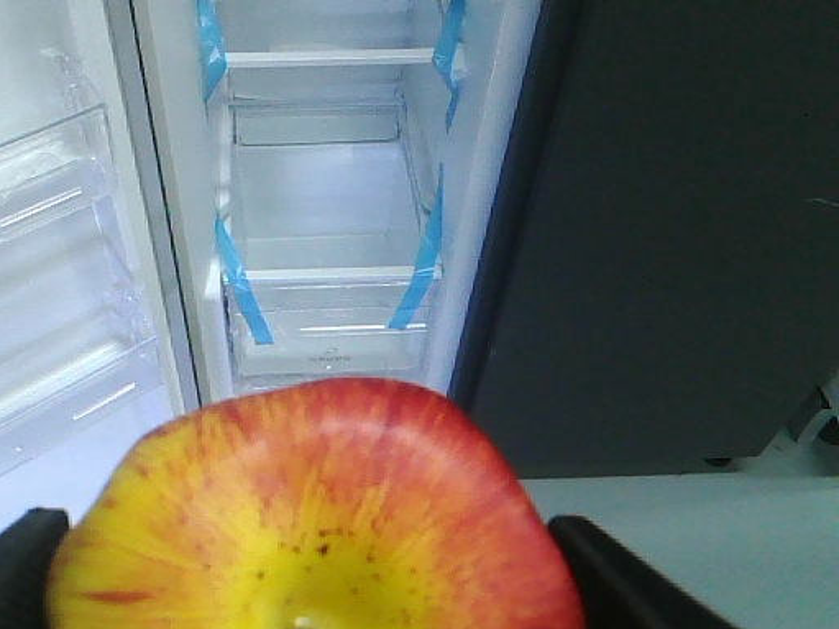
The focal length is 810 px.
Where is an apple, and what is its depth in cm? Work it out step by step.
Pixel: (311, 590)
Edges: (48, 583), (572, 583)
Size in pixels = 572 - 48 = 524 px
Physical size ≈ 6.3 cm
Depth = focal length * physical size / size in pixels = 810 * 6.3 / 524 = 9.7 cm
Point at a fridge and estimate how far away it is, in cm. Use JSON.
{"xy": [143, 245], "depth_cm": 81.5}
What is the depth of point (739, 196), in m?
0.848
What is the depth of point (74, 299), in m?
0.824
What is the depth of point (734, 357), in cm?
105.8
